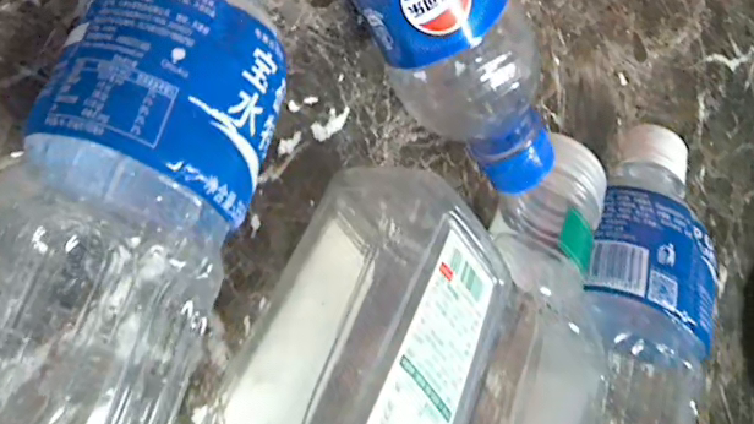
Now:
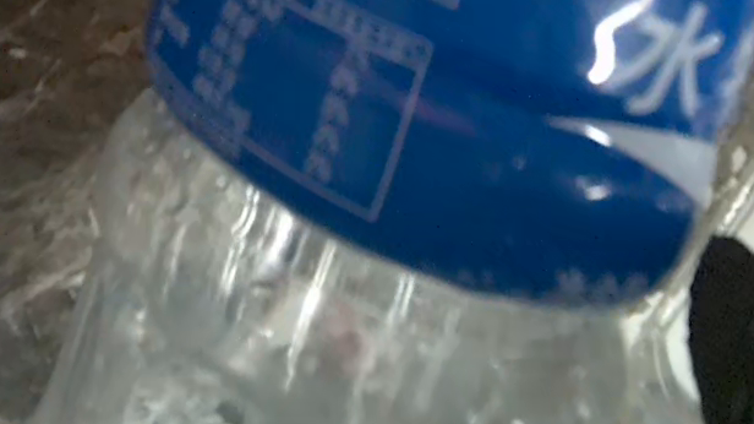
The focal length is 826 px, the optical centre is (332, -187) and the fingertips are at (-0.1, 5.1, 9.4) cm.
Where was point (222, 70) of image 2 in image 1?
[96, 104]
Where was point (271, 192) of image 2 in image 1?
[112, 147]
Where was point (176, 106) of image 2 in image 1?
[70, 125]
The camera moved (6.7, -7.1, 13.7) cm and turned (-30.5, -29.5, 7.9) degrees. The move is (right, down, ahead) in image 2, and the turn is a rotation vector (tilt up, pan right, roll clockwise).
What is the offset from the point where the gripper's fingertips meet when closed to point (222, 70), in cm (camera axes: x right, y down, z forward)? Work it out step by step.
Same point in image 1: (96, 104)
Lens distortion: small
With the camera's turn undone = (96, 104) rotated by (30.5, 29.5, -7.9) degrees = (551, -360)
Disparity in y = -360 - 70 = -430 px
Pixels from centre = -360 - (-187) = -173 px
Depth = (focal length · move down - pixels from centre · move ahead) / disparity = (826 · (-7.1) - (-173) · 13.7) / (-430) = (-5864.6 - (-2370.1)) / (-430) = -3494.5 / (-430) = 8.1 cm
Right of the camera = (x - centre x) · depth / focal length = (222 - 332) · 8.1 / 826 = -1.1 cm
Down from the camera = (y - centre y) · depth / focal length = (70 - (-187)) · 8.1 / 826 = 2.5 cm
Offset = (right, down, depth) - fingertips = (-1.1, 2.5, 8.1) - (-0.1, 5.1, 9.4) = (-1.0, -2.6, -1.3) cm
Between the fingers? no
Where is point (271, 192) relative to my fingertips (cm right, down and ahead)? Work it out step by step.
Same point in image 1: (112, 147)
Lens distortion: small
With the camera's turn undone = (112, 147) rotated by (30.5, 29.5, -7.9) degrees = (572, -322)
Disparity in y = -322 - 192 = -514 px
Pixels from centre = -322 - (-187) = -135 px
Depth = (focal length · move down - pixels from centre · move ahead) / disparity = (826 · (-7.1) - (-135) · 13.7) / (-514) = (-5864.6 - (-1849.5)) / (-514) = -4015.1 / (-514) = 7.8 cm
Right of the camera ≈ -0.6 cm
Down from the camera ≈ 3.4 cm
Offset = (right, down, depth) - fingertips = (-0.6, 3.4, 7.8) - (-0.1, 5.1, 9.4) = (-0.5, -1.7, -1.6) cm
Between the fingers? no
